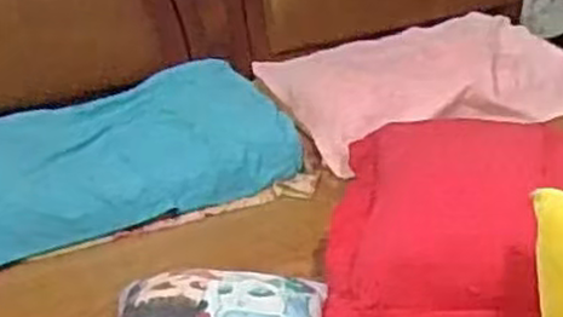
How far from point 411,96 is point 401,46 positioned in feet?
0.866

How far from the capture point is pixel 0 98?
1819 mm

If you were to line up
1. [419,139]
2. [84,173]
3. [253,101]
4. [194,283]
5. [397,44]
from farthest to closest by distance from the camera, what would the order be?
[397,44] > [253,101] > [84,173] > [419,139] > [194,283]

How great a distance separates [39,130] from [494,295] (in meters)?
0.930

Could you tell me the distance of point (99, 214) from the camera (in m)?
1.508

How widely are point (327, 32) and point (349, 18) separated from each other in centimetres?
5.9

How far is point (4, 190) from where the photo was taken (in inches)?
59.05

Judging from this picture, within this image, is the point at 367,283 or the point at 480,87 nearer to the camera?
the point at 367,283

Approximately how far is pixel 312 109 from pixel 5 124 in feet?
1.915

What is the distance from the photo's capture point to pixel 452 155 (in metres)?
1.306

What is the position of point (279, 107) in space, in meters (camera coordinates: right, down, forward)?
(-0.004, -0.101, 1.747)

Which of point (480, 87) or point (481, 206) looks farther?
point (480, 87)

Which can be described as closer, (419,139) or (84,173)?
(419,139)

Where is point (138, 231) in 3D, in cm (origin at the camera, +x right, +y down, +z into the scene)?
(-24.1, 12.4, 149.9)

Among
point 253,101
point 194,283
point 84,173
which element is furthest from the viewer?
point 253,101

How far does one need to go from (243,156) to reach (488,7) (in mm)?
851

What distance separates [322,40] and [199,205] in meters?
0.641

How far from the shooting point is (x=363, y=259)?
119.8 centimetres

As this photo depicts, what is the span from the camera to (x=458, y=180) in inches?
49.67

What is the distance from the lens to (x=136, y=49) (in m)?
1.916

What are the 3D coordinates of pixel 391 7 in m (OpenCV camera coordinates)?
(0.254, -0.346, 2.039)

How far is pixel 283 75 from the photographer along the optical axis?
190.0 centimetres

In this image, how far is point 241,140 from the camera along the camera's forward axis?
1.646 m
